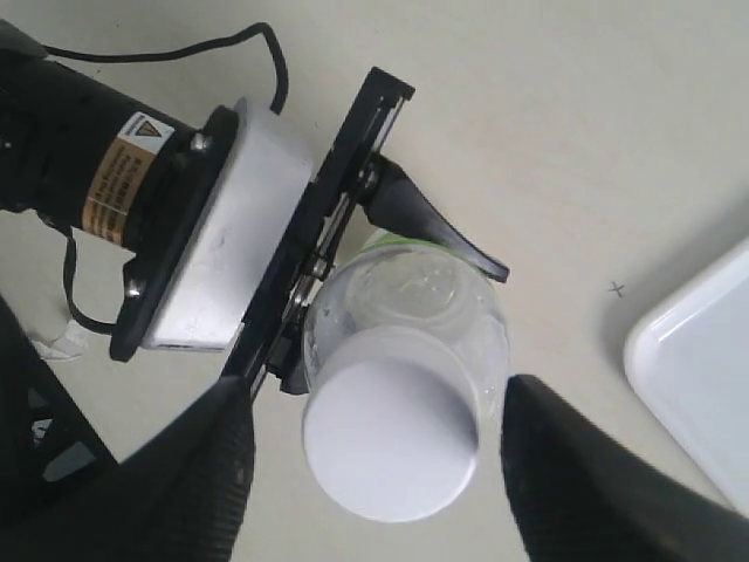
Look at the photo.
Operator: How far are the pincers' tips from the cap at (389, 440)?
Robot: 0.3 inches
